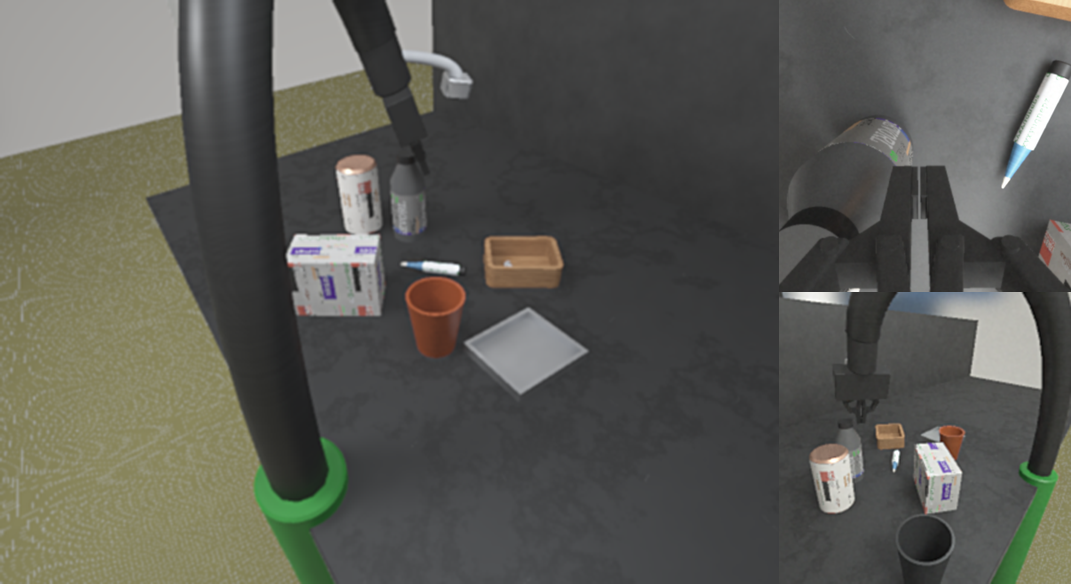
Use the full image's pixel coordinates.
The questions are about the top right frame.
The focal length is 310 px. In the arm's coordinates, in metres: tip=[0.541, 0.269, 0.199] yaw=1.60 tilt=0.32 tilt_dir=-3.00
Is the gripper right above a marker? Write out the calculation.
Marker: pixel (1038, 115)
Going straight down, the gripper lands at: (924, 118)
Offset right in the picture: about 0.081 m
Offset up in the picture: about 0.006 m
Picture right, in the arm's axes = (cos(yaw), sin(yaw)) = (cos(1.60), sin(1.60)) = (-0.029, 1.000)
Picture up, in the arm's axes = (-sin(yaw), cos(yaw)) = (-1.000, -0.029)
Move = offset right * picture right + offset up * picture up = 0.081 * (-0.029, 1.000) + 0.006 * (-1.000, -0.029) = (-0.008, 0.081) m
New position = tip + move = (0.541, 0.269) + (-0.008, 0.081) = (0.533, 0.350) m
Distance to move = sqrt((-0.008)^2 + 0.081^2) = 0.081 m
Lined up (within 0.02 m)? 0.081 >= 0.02, so no
